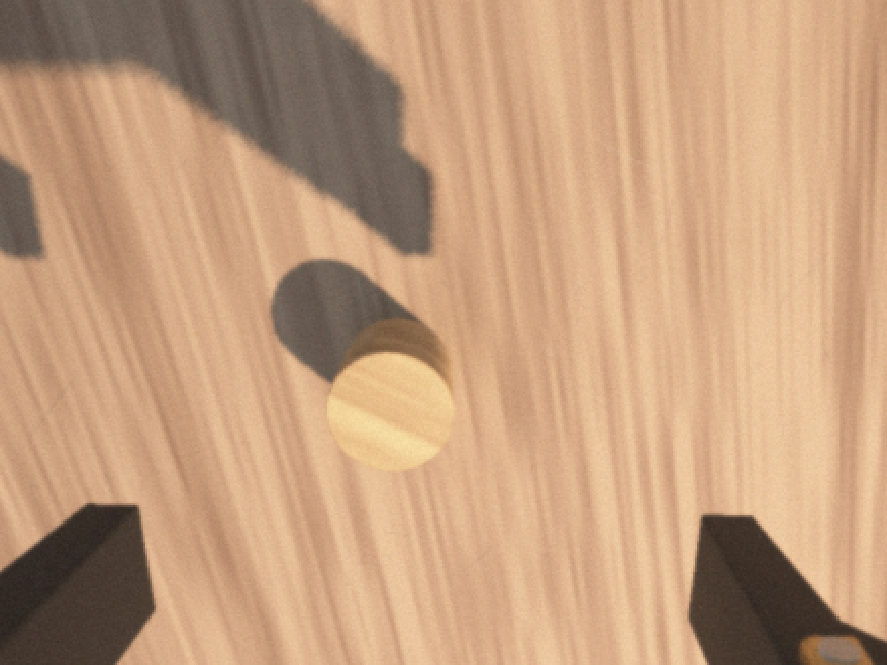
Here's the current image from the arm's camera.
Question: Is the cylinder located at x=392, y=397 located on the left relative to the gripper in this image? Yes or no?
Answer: yes

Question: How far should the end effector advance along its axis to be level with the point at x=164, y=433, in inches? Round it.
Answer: about 4 in

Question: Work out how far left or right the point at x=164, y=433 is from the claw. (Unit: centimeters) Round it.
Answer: 8 cm left

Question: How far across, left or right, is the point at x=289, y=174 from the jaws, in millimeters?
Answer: 41 mm left

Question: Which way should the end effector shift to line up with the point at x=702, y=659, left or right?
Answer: right

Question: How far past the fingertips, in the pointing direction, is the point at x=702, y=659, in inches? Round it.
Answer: about 4 in

